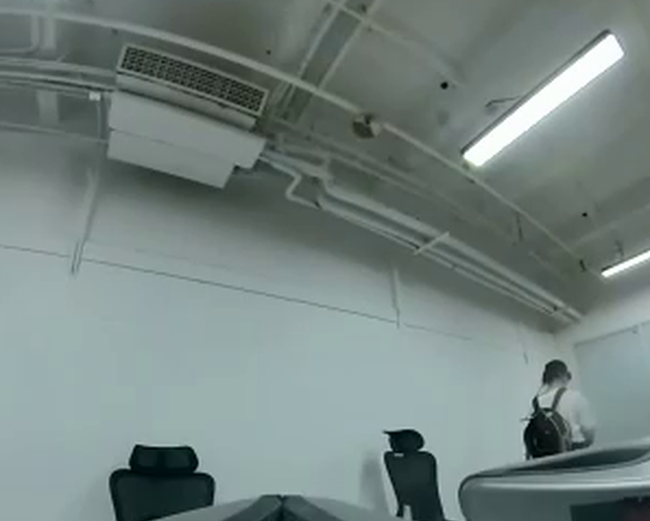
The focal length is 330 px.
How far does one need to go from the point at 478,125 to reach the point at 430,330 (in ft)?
2.23

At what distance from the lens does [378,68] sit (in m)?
0.85

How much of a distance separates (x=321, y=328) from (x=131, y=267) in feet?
1.62

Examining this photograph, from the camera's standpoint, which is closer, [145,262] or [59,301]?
[59,301]

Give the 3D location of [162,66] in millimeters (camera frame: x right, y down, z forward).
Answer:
(-291, -389, 569)

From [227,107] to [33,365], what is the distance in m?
0.64

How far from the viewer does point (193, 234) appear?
0.78 m

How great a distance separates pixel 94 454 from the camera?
42.3 centimetres

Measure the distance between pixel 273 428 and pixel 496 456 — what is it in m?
0.95

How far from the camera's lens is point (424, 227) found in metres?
0.97

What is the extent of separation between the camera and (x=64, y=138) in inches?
27.30

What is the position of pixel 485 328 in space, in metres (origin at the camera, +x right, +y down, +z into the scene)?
(0.698, 0.264, 1.360)

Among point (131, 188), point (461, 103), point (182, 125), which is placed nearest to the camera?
point (182, 125)

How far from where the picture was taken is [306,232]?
3.276 ft

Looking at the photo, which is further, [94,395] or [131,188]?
[131,188]

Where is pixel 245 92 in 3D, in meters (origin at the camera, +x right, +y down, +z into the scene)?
(-0.151, -0.349, 0.654)

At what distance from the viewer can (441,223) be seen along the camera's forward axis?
1152 mm

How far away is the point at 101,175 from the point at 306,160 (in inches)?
19.82

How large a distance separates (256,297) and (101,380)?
0.40 m

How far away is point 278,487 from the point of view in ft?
1.91

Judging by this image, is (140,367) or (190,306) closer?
(140,367)

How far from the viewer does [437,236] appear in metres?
1.00

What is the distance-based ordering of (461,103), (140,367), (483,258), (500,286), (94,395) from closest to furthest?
(94,395), (140,367), (461,103), (483,258), (500,286)
